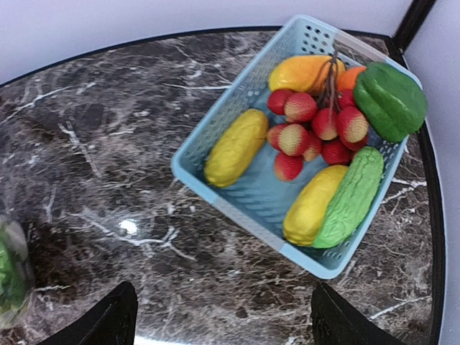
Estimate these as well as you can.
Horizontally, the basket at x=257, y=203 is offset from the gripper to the right.
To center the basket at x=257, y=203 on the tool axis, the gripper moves 2 in right and 3 in down.
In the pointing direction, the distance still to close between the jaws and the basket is 8 in.
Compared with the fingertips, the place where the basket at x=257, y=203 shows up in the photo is higher.
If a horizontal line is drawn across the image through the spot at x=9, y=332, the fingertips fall above it.
